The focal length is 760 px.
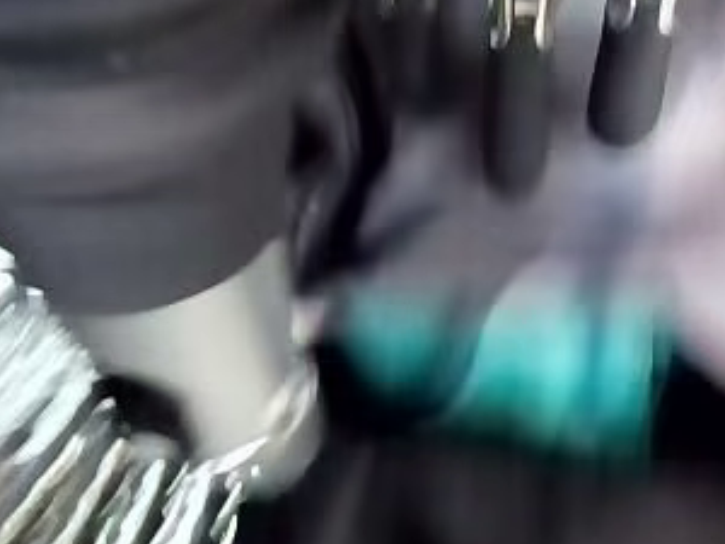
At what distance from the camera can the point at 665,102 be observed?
138 mm

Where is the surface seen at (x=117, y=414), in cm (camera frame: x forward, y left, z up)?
(7.9, 2.4, -1.4)

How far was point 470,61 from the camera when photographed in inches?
5.21

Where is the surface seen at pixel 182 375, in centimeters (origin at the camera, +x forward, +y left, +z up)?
(7.5, 1.7, -1.0)

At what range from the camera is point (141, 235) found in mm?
66

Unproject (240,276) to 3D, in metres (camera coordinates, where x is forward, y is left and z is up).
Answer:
(0.074, 0.011, 0.000)

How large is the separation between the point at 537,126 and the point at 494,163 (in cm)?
1.2

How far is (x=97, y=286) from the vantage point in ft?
0.217

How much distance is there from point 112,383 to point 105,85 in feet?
0.095

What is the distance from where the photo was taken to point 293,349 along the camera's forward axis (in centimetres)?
8.7

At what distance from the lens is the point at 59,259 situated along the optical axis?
0.064m

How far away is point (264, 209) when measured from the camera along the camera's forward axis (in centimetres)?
7.1

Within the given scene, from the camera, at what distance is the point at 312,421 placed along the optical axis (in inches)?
3.98

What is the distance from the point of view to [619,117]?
5.06 inches
